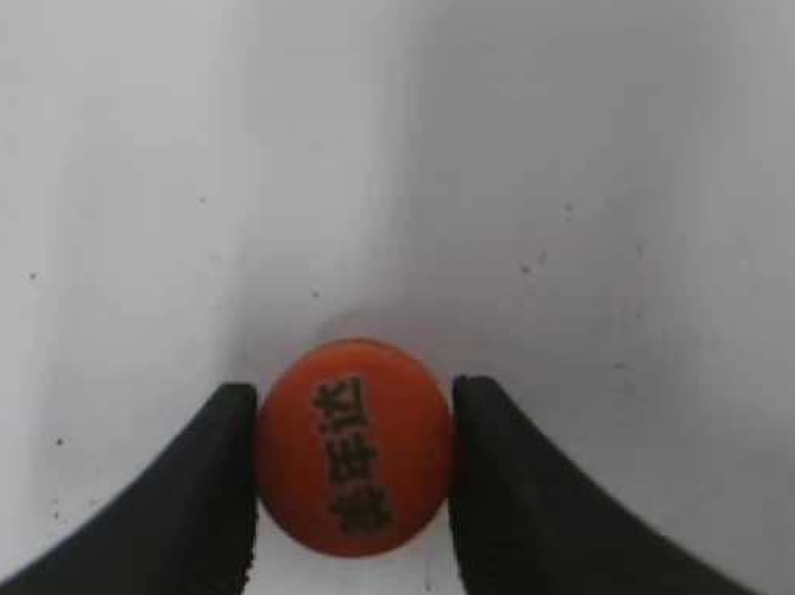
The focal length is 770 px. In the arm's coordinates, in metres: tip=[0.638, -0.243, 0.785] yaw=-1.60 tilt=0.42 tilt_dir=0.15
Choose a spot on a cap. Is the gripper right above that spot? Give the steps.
Cap: at (355, 468)
Going straight down, the gripper lands at: (355, 442)
Error right in the image ≈ 0.001 m
Error up in the image ≈ 0.001 m
Image right, in the arm's axes = (cos(yaw), sin(yaw)) = (cos(-1.60), sin(-1.60)) = (-0.029, -1.000)
Image up, in the arm's axes = (-sin(yaw), cos(yaw)) = (1.000, -0.029)
Move = error right × image right + error up × image up = 0.001 × (-0.029, -1.000) + 0.001 × (1.000, -0.029) = (0.001, -0.001) m
Target = tip + move = (0.638, -0.243) + (0.001, -0.001) = (0.639, -0.244) m
Distance to move = √(0.001² + (-0.001)²) = 0.001 m
Lined up (within 0.02 m)? 0.001 < 0.02, so yes
